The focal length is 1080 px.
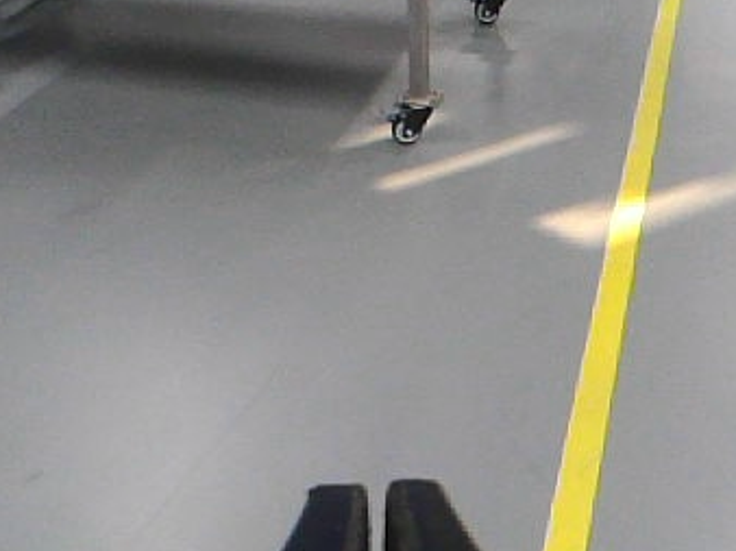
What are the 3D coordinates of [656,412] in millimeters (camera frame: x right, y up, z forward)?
(431, -205, 1605)

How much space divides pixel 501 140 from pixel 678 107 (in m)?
0.43

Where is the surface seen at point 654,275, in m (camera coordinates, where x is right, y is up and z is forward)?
(0.506, 0.000, 1.904)

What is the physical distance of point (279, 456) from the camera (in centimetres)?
156.2

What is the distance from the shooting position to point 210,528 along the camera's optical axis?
1453mm

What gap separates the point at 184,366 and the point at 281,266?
1.031ft

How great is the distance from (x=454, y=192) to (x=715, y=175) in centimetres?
52.9

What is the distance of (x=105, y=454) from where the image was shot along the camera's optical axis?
158.4 cm

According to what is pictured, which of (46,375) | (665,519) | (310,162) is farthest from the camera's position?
(310,162)

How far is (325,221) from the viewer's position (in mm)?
2107

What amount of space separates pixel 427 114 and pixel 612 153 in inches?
15.82

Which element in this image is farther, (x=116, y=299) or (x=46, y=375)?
(x=116, y=299)

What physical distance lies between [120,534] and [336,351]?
475 mm

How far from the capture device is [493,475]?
1.51 meters

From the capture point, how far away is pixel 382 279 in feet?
6.33

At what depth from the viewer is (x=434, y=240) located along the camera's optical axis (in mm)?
2029

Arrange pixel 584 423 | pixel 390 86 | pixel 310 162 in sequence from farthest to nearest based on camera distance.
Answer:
1. pixel 390 86
2. pixel 310 162
3. pixel 584 423

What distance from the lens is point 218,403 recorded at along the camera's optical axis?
1664 millimetres

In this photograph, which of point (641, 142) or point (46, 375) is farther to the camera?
point (641, 142)

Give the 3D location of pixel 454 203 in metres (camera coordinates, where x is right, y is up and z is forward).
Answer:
(0.171, 0.143, 2.139)

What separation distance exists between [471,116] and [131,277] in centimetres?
90.0

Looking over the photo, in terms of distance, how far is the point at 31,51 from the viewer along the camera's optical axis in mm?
2896

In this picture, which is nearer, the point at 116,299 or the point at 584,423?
the point at 584,423
